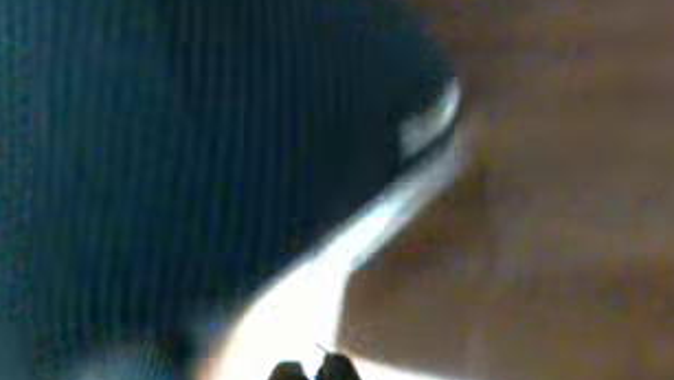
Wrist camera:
The estimated depth of the small white tag located at column 429, row 121 from the camera is 89 millimetres.
The spot at column 637, row 214 and the small white tag located at column 429, row 121 sit about 26 millimetres from each other.
The picture puts the spot at column 510, row 277 at a depth of 92 millimetres.
The distance between the lens and the spot at column 556, row 293 is 90 millimetres.
